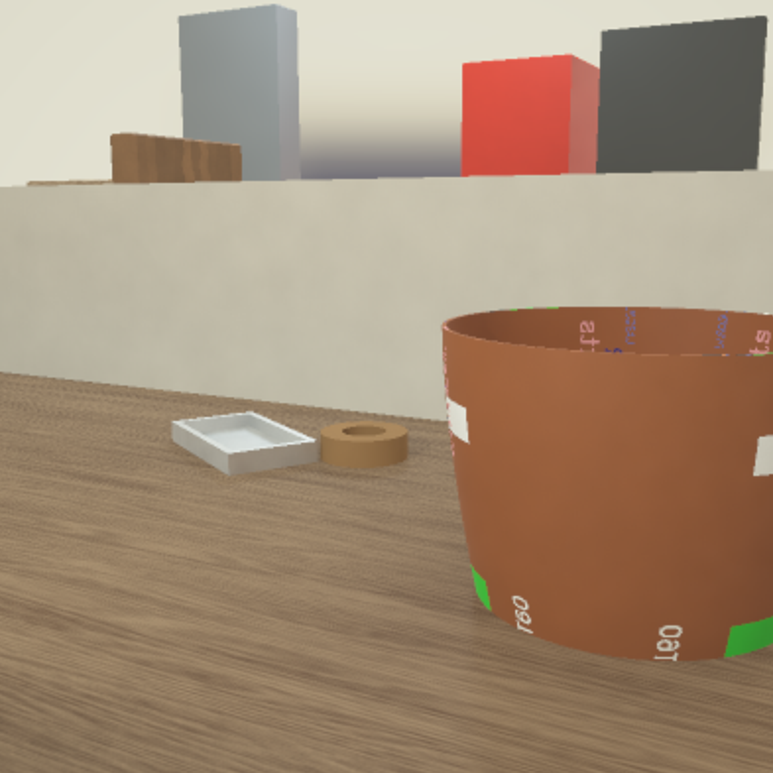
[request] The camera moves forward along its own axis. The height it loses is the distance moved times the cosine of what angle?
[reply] 79 deg
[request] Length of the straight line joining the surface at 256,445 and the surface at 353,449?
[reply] 85 mm
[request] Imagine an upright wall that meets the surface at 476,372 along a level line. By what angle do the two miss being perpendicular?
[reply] 88 deg
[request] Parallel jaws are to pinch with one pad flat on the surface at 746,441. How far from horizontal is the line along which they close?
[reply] 5 deg
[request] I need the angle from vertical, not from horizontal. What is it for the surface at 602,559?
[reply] 9 deg
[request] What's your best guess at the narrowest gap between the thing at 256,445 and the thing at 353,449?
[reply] 4 mm
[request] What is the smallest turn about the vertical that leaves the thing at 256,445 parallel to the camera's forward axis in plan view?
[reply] 31 deg
